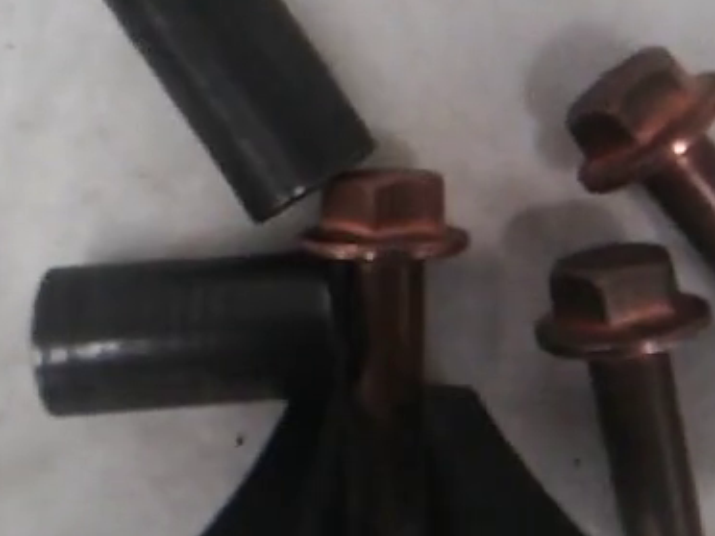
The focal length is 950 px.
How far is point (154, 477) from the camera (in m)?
0.115
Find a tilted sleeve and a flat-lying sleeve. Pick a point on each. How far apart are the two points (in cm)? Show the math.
Tilted sleeve: pixel (235, 58), depth ≈ 10.0 cm
Flat-lying sleeve: pixel (183, 331), depth ≈ 10.1 cm
Offset in the image plane ≈ 3.0 cm
Depth offset = 10.1 − 10.0 = 0.1 cm
Straight-line distance = √(offset in the image plane² + depth offset²) = √(3.0² + 0.1²) = 3.0 cm
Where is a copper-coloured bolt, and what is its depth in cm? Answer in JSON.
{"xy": [383, 218], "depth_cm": 10.1}
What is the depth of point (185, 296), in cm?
10.2
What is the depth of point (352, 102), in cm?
11.5
